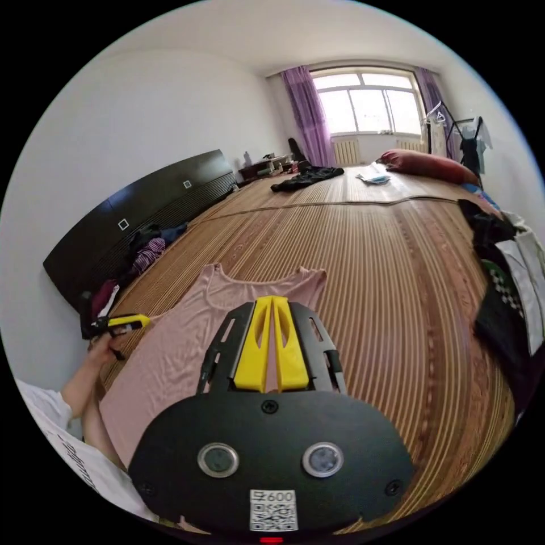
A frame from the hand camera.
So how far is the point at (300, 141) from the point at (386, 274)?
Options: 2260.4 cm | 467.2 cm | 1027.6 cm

467.2 cm

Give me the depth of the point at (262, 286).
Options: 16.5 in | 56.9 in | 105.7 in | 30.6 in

16.5 in

